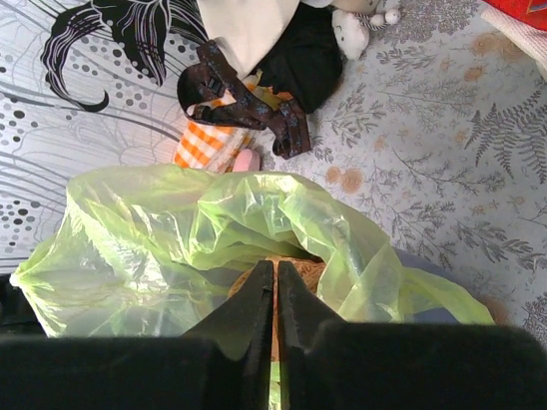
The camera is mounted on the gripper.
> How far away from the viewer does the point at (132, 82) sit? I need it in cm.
80.4 centimetres
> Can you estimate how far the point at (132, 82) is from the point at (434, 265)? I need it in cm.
67.6 centimetres
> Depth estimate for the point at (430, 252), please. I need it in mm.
481 millimetres
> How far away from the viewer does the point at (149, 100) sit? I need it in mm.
838 millimetres
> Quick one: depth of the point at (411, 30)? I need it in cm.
58.1 centimetres
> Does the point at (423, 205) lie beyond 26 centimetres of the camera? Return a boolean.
true
